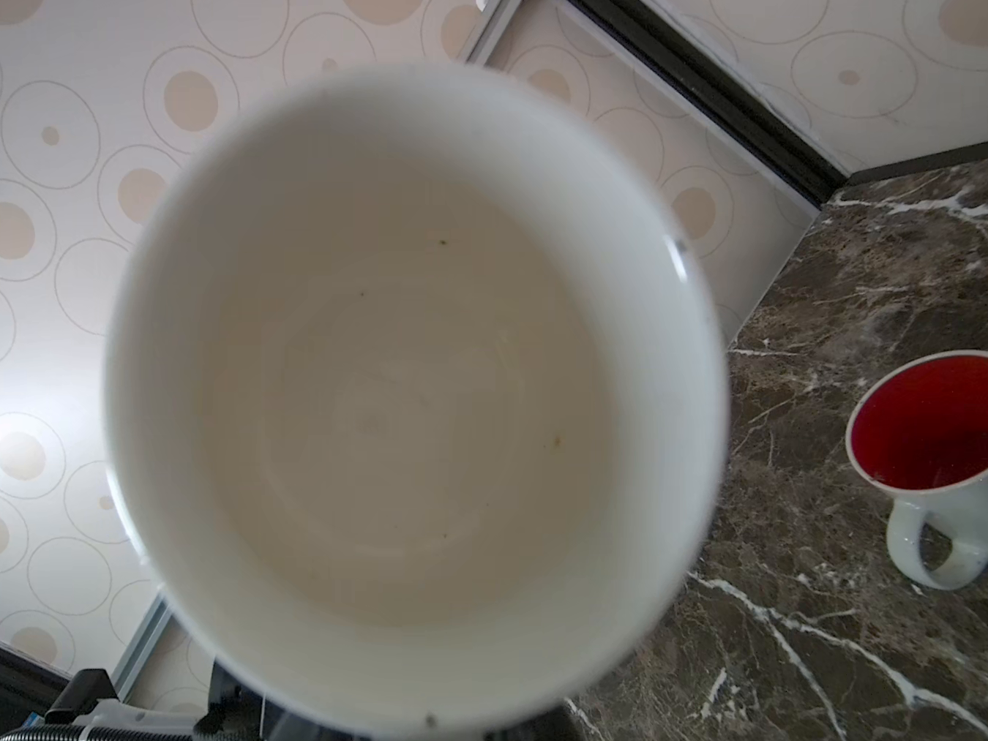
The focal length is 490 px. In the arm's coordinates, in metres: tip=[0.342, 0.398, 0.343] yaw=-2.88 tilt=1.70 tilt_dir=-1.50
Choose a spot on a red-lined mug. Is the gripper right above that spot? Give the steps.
Red-lined mug: pixel (947, 434)
Spot straight below the gripper: below the image
Offset right in the image ~ 0.161 m
Offset up in the image ~ 0.210 m
Image right, in the arm's axes = (cos(yaw), sin(yaw)) = (cos(-2.88), sin(-2.88)) = (-0.966, -0.259)
Image up, in the arm's axes = (-sin(yaw), cos(yaw)) = (0.259, -0.966)
Move = offset right * image right + offset up * image up = 0.161 * (-0.966, -0.259) + 0.210 * (0.259, -0.966) = (-0.101, -0.245) m
Target = tip + move = (0.342, 0.398) + (-0.101, -0.245) = (0.241, 0.153) m
Length of the move = sqrt((-0.101)**2 + (-0.245)**2) = 0.265 m
Lined up (within 0.02 m)? 0.265 >= 0.02, so no
